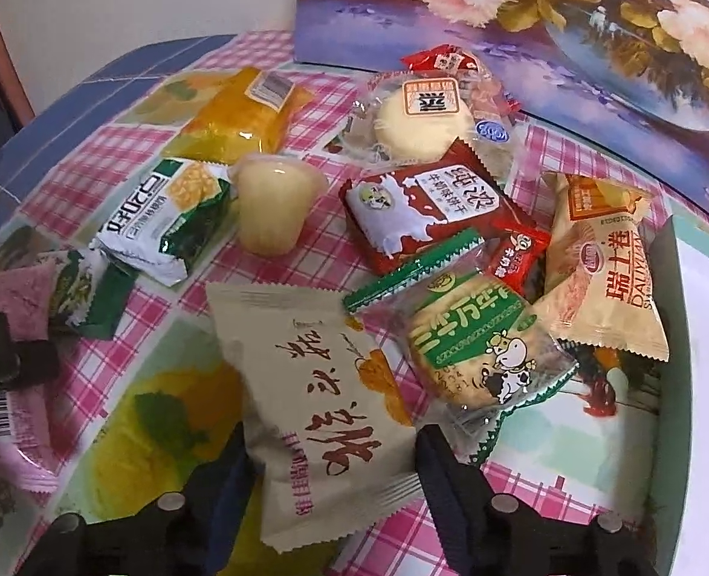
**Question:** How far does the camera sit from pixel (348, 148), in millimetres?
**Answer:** Roughly 226 millimetres

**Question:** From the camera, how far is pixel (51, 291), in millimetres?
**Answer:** Roughly 127 millimetres

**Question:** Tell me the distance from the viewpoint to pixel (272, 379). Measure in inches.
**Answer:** Roughly 4.0 inches

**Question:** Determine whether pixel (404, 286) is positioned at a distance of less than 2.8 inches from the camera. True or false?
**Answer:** False

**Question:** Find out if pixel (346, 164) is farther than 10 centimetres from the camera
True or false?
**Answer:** True

